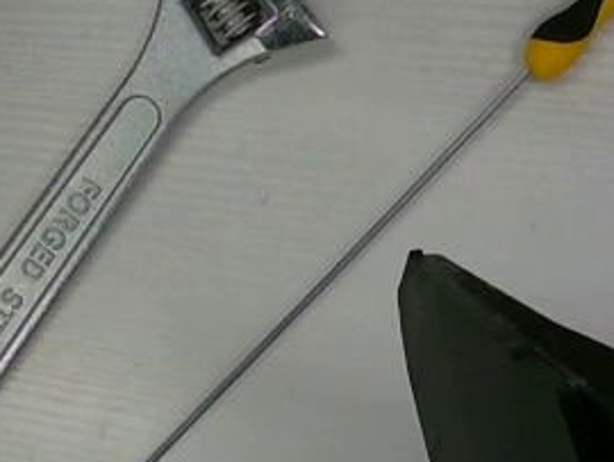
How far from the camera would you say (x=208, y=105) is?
0.269m

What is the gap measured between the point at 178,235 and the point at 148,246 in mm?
10

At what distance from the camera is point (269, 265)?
279 mm

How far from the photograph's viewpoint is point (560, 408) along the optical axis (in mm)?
90

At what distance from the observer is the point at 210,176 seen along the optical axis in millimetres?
274

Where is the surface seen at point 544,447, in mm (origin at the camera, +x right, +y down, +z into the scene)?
(23, 21, 95)

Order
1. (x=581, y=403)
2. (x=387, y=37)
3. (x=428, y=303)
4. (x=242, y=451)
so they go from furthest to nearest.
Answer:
(x=242, y=451), (x=387, y=37), (x=428, y=303), (x=581, y=403)

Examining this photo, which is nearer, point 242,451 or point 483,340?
point 483,340

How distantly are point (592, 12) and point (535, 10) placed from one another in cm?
1.6

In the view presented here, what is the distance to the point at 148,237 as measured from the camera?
0.277 m

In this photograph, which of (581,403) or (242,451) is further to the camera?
(242,451)

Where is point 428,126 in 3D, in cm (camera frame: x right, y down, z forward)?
(3.5, -3.1, 27.0)

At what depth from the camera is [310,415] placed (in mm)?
288

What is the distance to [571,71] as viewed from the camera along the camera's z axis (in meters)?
0.267

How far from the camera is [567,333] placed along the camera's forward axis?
0.108 metres

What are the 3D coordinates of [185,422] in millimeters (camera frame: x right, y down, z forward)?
(-39, 60, 288)

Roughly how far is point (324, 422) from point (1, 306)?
0.108 meters

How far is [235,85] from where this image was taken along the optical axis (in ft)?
0.880

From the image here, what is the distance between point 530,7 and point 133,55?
117mm

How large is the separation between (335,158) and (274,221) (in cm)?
2.7

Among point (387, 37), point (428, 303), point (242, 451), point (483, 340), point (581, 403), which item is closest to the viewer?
point (581, 403)

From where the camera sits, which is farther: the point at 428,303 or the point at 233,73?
the point at 233,73

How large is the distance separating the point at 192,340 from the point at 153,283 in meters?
0.022
